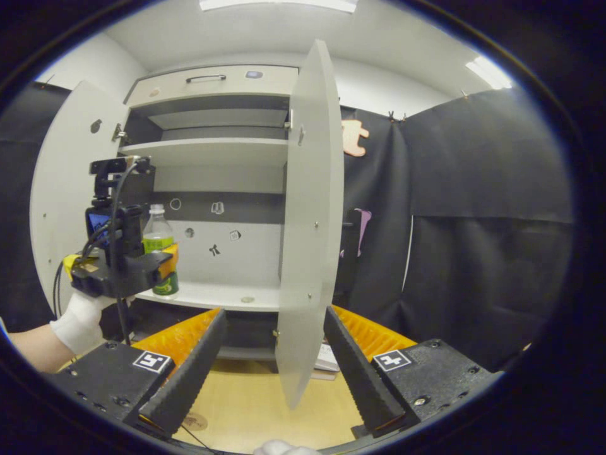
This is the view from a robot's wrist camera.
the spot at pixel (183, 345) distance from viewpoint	0.081 metres
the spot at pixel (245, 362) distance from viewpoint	0.529 metres
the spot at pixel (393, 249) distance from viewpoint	1.055 metres
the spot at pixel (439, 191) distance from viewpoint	0.846 metres
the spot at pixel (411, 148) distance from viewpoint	0.986 metres
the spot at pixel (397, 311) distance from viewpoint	1.059 metres
